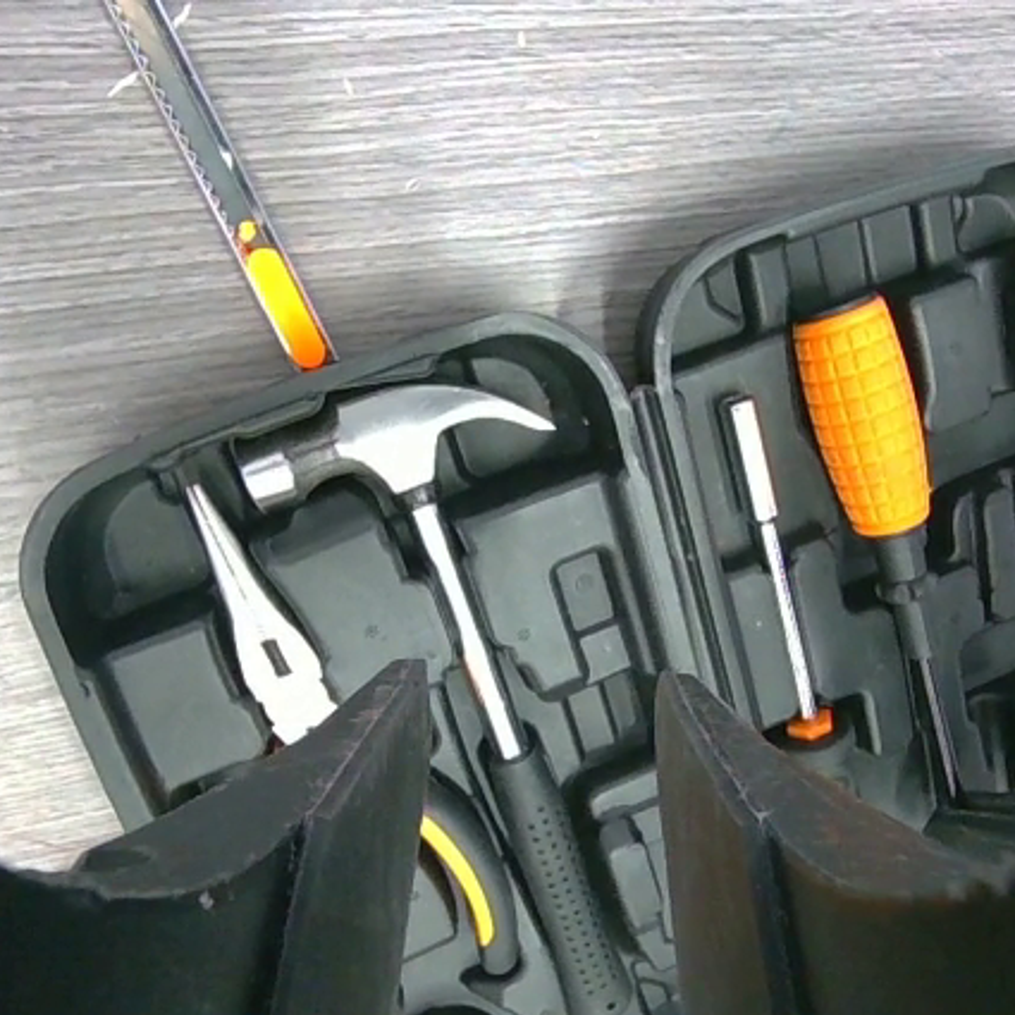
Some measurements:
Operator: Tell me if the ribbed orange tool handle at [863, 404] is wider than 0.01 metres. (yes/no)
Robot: Yes.
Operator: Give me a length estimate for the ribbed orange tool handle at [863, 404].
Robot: 0.063 metres.
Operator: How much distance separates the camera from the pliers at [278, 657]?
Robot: 0.230 metres.
